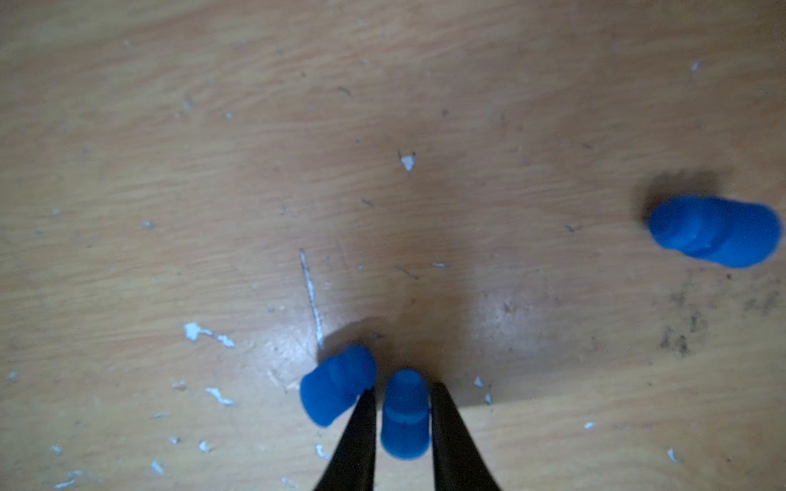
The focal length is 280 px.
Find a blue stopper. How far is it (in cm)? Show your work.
Pixel: (404, 414)
Edges: (382, 414), (430, 414)
Size in pixels = 430 - 382 = 48 px
True size ~ 1.4 cm
Distance = focal length * true size / size in pixels = 280 * 1.4 / 48 = 8.2 cm
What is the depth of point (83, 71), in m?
0.070
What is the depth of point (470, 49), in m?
0.067
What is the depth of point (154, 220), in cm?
7.9
